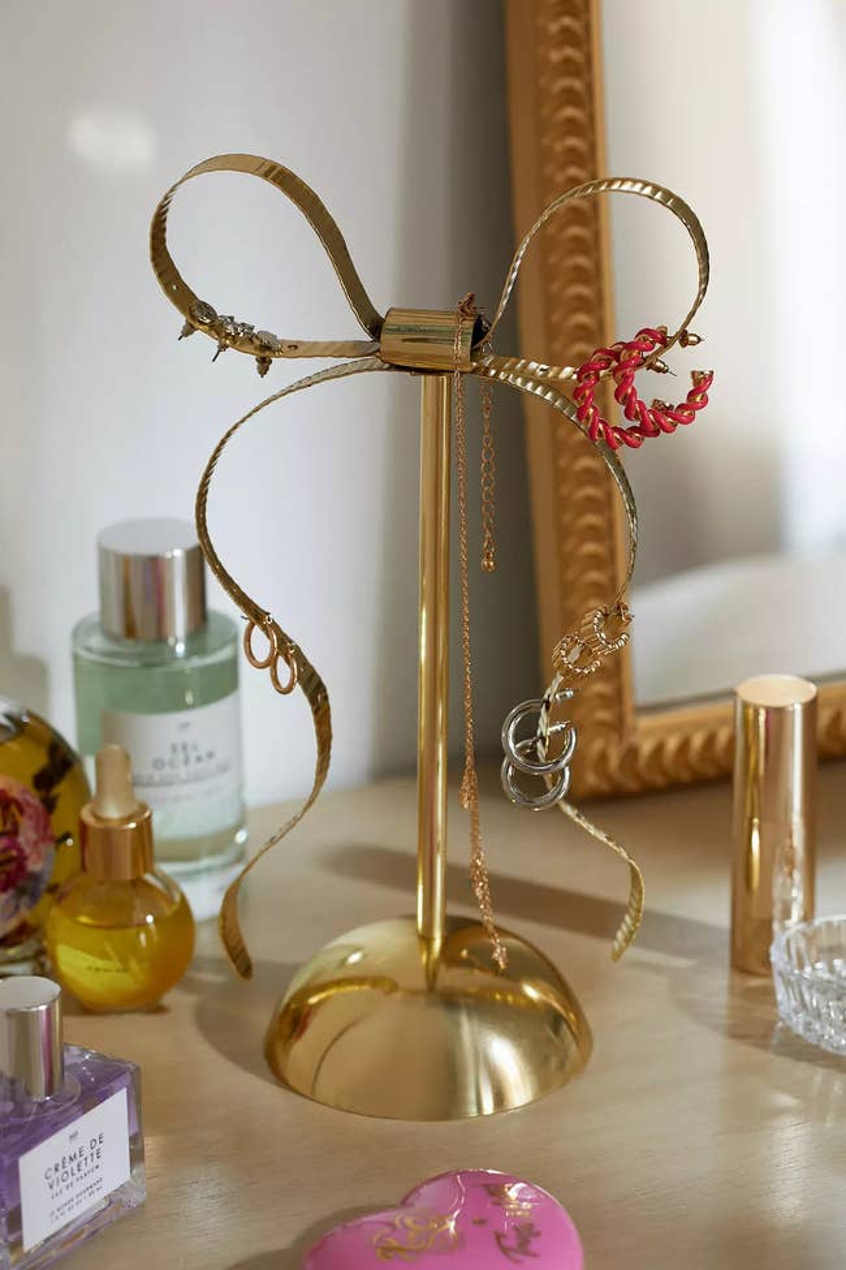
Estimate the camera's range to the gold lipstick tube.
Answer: 80.3 cm from the camera.
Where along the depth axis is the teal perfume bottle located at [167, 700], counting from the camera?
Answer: Maybe 82.9 cm.
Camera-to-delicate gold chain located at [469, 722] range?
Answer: 73.6 cm from the camera.
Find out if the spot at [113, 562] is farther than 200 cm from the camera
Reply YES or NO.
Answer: NO
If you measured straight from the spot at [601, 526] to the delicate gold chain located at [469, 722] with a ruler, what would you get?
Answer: 15.9 cm or so.
